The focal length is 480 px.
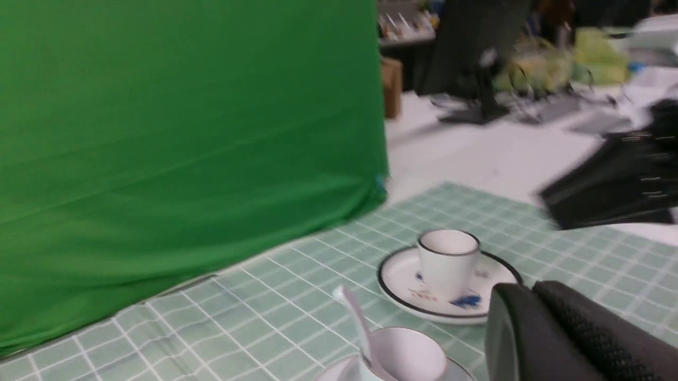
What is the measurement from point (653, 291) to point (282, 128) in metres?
0.57

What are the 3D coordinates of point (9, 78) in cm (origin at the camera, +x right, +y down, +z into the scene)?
(-34.7, -12.4, 50.2)

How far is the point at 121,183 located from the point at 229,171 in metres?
0.15

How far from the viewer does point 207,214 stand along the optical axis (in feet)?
2.30

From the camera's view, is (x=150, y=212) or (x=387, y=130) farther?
(x=387, y=130)

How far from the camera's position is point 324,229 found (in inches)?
33.25

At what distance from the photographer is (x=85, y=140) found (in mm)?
567

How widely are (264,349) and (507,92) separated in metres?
1.55

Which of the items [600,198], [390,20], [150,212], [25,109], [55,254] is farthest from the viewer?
[390,20]

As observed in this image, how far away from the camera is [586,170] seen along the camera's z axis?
330 mm

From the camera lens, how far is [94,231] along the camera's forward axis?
0.60m

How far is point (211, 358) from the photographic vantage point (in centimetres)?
53.6

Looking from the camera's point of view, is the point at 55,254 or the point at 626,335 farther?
the point at 55,254

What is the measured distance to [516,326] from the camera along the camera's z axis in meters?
0.10

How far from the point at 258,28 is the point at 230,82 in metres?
0.09

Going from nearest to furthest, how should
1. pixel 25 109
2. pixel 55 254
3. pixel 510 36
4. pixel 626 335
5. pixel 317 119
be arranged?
pixel 626 335 < pixel 25 109 < pixel 55 254 < pixel 317 119 < pixel 510 36

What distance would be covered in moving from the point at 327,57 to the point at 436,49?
29.20 inches

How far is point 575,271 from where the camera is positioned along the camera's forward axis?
69.7 centimetres

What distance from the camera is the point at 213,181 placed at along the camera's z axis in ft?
2.28

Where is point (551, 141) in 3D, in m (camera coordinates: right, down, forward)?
(0.579, -0.153, 1.323)

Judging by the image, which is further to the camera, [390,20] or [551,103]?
[390,20]

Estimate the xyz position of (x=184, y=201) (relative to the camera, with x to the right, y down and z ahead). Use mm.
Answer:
(-218, 7, 671)

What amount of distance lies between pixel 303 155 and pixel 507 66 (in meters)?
1.22
